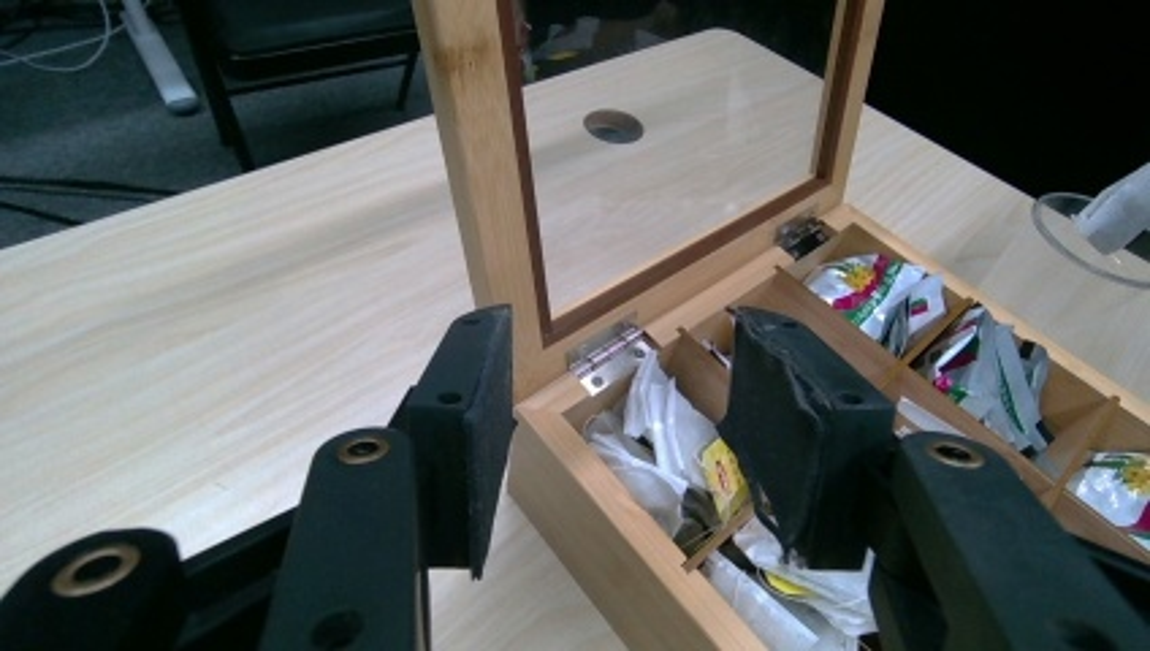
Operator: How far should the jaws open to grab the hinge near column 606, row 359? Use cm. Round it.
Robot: 2 cm.
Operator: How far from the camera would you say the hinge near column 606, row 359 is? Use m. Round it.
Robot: 0.24 m.
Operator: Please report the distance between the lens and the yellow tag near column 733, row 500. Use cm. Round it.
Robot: 22 cm.
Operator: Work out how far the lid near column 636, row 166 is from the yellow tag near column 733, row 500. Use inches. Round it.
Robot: 5 in.
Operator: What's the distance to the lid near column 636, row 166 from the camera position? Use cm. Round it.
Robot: 22 cm.
